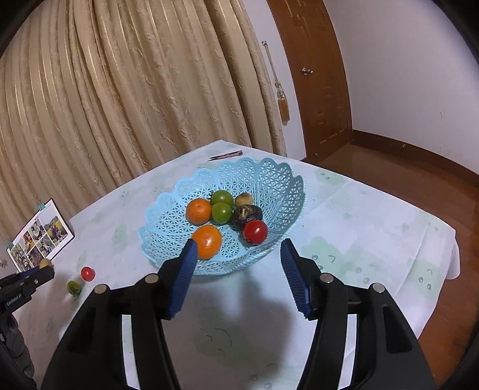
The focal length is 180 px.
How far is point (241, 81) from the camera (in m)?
0.925
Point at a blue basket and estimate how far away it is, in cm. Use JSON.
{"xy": [277, 191], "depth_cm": 25.4}
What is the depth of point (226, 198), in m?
0.269
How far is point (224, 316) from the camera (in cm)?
14.9
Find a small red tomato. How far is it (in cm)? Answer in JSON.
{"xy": [255, 232], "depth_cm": 20.2}
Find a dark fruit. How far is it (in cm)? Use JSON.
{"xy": [247, 213], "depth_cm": 22.8}
